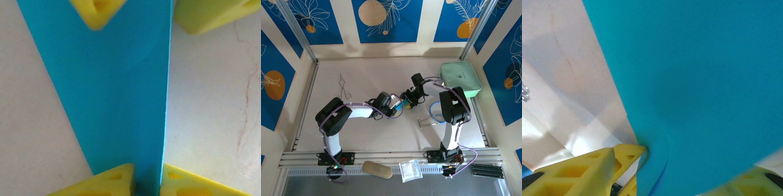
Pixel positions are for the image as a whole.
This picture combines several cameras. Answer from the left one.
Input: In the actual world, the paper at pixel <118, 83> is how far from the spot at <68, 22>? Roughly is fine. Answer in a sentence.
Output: The vector from the paper at pixel <118, 83> to the spot at <68, 22> has a length of 4 cm.
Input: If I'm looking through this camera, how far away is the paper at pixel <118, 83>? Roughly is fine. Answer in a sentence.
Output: The paper at pixel <118, 83> is at a depth of 11 cm.
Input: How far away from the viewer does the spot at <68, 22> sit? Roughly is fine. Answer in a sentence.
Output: From where the picture was taken, the spot at <68, 22> is about 11 cm away.
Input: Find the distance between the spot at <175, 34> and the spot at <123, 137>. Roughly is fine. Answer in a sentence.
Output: The spot at <175, 34> and the spot at <123, 137> are 6 cm apart.
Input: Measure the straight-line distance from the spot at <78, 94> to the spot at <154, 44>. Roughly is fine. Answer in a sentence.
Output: distance from the spot at <78, 94> to the spot at <154, 44> is roughly 4 cm
